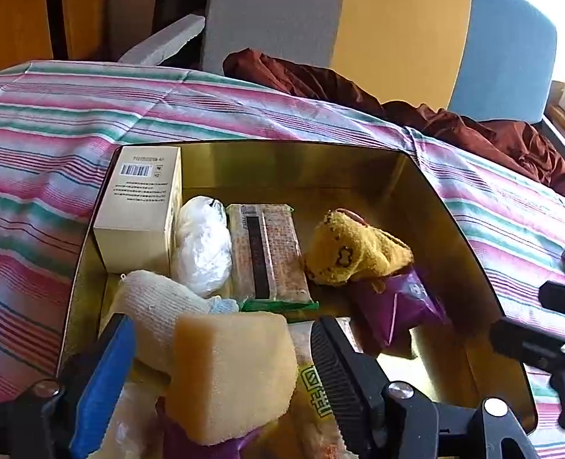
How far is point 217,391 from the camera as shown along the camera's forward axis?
126 millimetres

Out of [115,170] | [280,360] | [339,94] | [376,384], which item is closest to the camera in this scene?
[376,384]

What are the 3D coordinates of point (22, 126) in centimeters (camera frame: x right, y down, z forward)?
(-33.9, -14.0, 35.3)

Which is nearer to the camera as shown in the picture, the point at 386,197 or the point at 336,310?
the point at 336,310

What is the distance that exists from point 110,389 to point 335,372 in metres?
0.064

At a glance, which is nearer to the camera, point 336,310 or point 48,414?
point 48,414

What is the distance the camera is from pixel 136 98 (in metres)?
0.426

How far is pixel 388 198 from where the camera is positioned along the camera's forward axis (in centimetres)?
34.9

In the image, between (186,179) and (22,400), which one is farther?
(186,179)

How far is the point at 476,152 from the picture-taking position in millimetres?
500

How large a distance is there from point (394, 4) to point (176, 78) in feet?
2.277

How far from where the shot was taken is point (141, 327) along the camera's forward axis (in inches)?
6.68

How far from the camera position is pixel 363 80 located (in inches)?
36.25

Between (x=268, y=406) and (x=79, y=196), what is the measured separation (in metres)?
0.256

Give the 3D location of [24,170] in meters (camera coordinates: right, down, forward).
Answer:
(-0.276, -0.066, 0.296)

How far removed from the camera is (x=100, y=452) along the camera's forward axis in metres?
0.120

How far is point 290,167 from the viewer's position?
12.59 inches

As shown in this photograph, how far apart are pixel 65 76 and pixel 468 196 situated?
0.639 m

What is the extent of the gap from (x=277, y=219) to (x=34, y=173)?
0.856 ft

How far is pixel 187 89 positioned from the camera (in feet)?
1.500

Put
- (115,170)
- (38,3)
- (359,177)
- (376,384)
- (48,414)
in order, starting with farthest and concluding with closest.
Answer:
(38,3) → (359,177) → (115,170) → (376,384) → (48,414)

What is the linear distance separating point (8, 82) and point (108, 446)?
2.080 feet

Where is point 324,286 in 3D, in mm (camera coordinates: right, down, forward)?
(33, 43, 264)
